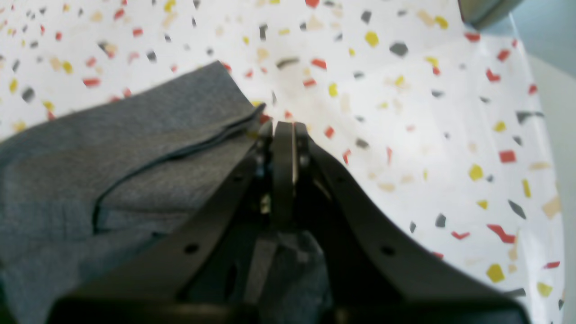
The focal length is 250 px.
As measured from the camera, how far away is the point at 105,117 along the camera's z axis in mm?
177

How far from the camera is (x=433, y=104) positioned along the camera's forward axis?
191mm

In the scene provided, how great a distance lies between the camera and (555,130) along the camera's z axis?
185mm

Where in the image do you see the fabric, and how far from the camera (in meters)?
[126,148], 0.172 meters

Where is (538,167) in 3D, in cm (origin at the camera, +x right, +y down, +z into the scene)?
(18.6, 0.4, 18.1)

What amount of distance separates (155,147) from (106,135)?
0.040 m

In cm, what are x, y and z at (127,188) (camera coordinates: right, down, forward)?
(-10.8, 1.8, 16.4)

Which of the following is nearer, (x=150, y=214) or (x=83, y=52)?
(x=150, y=214)

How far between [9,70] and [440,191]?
36.7 cm

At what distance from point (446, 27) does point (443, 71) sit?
1.54 inches

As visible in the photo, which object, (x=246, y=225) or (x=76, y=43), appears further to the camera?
(x=76, y=43)

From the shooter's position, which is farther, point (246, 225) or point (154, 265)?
point (246, 225)

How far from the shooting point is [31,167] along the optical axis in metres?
0.170

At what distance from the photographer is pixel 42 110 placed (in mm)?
200

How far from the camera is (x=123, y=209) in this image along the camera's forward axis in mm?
167

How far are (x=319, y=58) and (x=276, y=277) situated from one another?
16.6cm

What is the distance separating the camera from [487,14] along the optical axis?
7.33 inches

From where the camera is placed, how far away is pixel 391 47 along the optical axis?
0.652ft
